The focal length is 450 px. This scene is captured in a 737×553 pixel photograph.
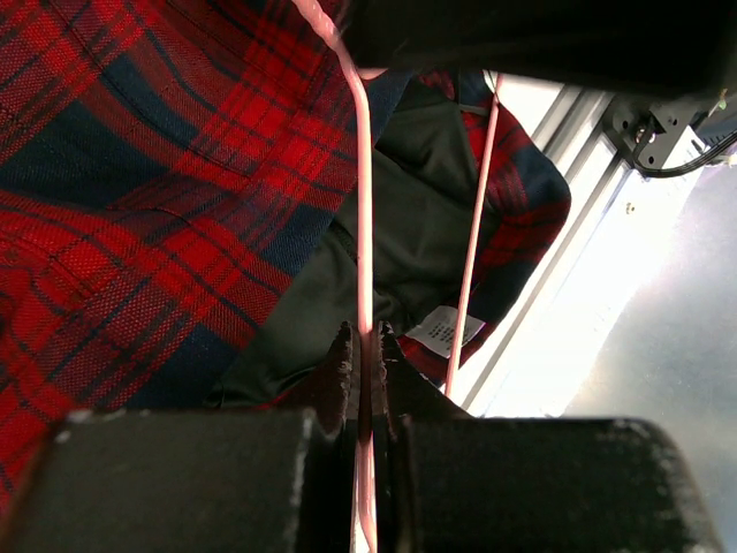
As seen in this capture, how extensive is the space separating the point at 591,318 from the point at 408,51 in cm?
32.4

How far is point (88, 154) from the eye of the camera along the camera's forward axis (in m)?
0.17

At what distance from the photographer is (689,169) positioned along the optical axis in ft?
1.01

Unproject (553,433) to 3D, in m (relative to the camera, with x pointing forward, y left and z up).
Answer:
(0.033, -0.014, -0.012)

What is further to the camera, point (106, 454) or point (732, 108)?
point (732, 108)

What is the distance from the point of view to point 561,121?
13.58 inches

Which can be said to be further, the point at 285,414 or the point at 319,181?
the point at 319,181

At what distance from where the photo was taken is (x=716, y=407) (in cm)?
43.0

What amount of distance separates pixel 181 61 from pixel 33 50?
54 mm

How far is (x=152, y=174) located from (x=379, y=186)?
118 mm

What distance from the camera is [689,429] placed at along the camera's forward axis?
420mm

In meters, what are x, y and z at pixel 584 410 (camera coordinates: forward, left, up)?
(0.374, -0.184, -0.117)

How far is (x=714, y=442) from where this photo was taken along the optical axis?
43.2 cm

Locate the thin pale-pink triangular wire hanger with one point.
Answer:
[365,207]

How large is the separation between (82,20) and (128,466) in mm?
179

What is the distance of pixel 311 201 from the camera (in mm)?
193

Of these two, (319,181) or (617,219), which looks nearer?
(319,181)

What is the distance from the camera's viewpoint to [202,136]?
19.6cm
